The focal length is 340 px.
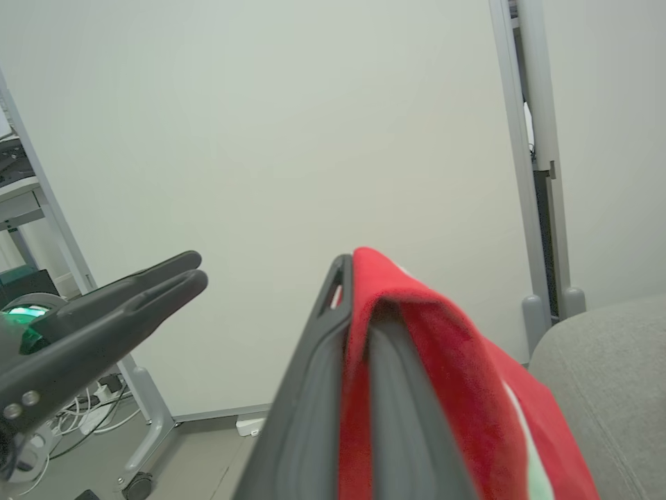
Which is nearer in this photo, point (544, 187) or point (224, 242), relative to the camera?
point (544, 187)

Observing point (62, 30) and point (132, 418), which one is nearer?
point (62, 30)

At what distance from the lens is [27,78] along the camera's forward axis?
0.715m

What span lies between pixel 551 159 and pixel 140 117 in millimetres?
796

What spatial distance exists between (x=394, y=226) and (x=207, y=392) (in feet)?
2.124

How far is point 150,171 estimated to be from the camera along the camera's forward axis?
732 mm

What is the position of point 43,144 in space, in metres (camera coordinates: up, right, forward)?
(0.228, -0.627, 0.758)

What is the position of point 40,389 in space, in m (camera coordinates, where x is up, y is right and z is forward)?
(-0.047, -0.098, 0.117)

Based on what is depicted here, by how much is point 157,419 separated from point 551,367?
0.955 metres

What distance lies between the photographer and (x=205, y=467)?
33.22 inches

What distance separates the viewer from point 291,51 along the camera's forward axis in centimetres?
60.9

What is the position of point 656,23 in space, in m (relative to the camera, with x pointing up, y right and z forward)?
(0.371, 0.526, 0.483)

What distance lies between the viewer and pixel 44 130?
2.449ft

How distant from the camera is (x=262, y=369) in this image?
0.845 metres

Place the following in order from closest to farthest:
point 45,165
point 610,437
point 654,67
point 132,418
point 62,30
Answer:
point 610,437 → point 654,67 → point 62,30 → point 45,165 → point 132,418

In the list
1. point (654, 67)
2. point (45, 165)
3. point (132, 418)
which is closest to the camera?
point (654, 67)

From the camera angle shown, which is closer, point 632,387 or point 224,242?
point 632,387

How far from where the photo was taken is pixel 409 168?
636mm

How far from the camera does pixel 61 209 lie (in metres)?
0.801

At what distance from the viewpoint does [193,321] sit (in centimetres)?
83.4

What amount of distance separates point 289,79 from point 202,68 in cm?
16.7

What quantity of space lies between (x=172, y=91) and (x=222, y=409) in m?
0.762

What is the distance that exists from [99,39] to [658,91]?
3.350 ft
